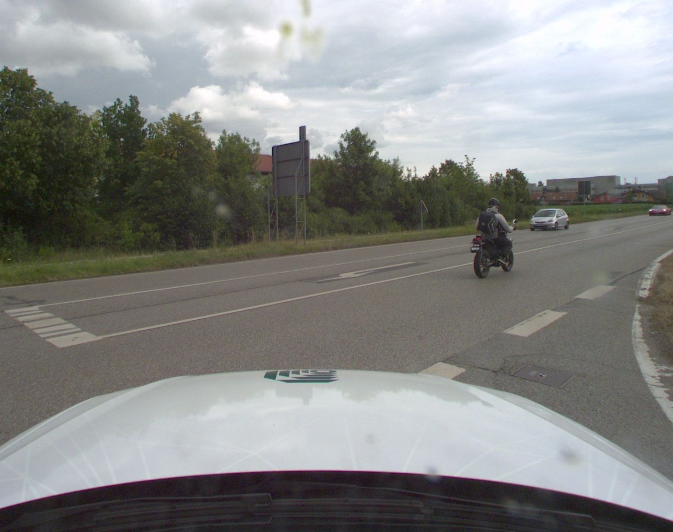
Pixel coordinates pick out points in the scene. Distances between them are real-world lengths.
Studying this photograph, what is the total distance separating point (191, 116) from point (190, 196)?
4678 mm

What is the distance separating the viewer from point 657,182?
12.4m

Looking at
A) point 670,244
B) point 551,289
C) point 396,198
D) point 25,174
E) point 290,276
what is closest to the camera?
point 551,289

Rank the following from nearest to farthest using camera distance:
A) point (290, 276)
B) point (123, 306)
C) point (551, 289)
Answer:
point (123, 306), point (551, 289), point (290, 276)

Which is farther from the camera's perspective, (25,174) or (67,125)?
(67,125)

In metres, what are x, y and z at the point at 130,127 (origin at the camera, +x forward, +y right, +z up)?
(26.20, -13.22, 8.67)

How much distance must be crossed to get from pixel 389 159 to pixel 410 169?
20.0ft

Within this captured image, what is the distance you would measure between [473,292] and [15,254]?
718 inches

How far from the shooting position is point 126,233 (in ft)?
66.8

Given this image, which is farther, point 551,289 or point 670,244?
point 670,244

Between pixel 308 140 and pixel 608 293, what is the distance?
45.2 ft

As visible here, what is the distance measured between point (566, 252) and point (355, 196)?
788 inches

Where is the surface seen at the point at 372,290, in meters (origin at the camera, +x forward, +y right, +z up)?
(8.90, 0.65, -0.44)

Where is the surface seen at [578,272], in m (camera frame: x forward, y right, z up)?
(10.85, 5.47, -0.07)

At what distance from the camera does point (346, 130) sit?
35.2 metres

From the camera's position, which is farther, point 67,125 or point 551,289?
point 67,125

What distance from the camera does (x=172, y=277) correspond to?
38.1ft

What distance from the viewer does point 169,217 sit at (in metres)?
21.9

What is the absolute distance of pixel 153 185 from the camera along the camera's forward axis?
2510 centimetres

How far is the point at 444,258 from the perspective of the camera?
14598 mm

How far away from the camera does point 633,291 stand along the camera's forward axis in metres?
8.32

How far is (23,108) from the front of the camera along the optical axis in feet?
59.0

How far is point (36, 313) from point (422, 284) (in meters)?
7.28
